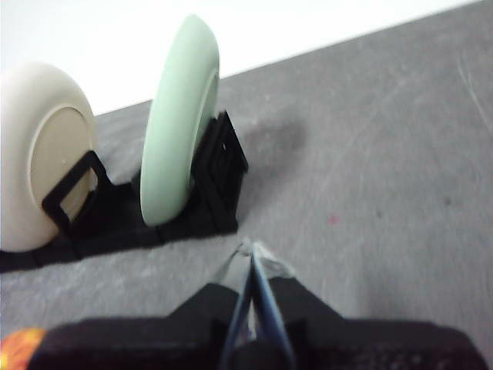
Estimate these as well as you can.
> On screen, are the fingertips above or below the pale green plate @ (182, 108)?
Below.
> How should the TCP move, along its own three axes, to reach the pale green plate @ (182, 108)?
Left 5.0 cm; up 3.3 cm; forward 13.9 cm.
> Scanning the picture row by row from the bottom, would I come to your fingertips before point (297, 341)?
No.
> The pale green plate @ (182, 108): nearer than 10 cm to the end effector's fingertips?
No.
